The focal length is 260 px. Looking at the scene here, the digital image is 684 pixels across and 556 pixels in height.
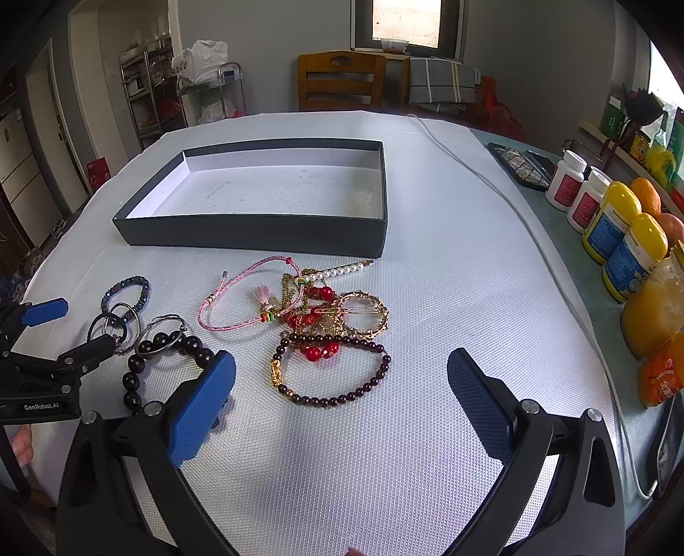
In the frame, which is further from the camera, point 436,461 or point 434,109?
point 434,109

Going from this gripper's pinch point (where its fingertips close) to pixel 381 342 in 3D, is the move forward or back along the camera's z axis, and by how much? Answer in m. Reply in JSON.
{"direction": "forward", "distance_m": 0.042}

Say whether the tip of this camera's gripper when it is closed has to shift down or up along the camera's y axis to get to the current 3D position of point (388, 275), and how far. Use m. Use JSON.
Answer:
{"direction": "up", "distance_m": 0.041}

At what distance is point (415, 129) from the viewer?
44.5cm

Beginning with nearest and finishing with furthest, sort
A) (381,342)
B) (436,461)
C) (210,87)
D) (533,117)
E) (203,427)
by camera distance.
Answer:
(203,427), (436,461), (381,342), (533,117), (210,87)

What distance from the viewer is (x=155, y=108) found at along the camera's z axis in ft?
4.929

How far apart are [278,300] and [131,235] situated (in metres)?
0.202

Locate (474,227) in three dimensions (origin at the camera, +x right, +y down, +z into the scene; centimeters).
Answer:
(14.5, -5.7, 25.1)

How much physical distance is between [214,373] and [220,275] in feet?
0.456

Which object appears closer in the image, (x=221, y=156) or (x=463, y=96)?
(x=221, y=156)

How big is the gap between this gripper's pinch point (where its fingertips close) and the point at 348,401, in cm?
4.0

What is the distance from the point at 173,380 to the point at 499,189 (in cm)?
43.1

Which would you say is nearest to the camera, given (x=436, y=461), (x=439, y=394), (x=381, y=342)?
(x=436, y=461)

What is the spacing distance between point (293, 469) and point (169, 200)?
34.5 cm

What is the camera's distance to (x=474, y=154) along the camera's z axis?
0.382 meters

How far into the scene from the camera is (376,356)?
16.5 cm

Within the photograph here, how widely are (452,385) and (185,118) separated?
5.387 ft

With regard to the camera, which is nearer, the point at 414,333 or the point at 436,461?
the point at 436,461

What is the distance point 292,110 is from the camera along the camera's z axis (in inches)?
44.73

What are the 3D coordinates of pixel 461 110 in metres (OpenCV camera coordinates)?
(0.532, -0.737, 0.868)

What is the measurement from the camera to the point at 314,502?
106 mm

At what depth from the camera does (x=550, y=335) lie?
0.167 m

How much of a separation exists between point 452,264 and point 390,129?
0.351 m

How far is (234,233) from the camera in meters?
0.212

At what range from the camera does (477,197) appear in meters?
0.290

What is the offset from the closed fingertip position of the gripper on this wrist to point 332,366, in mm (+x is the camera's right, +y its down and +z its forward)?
(-5, 18, 32)

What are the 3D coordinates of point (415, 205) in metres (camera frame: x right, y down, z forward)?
(0.084, -0.082, 0.272)
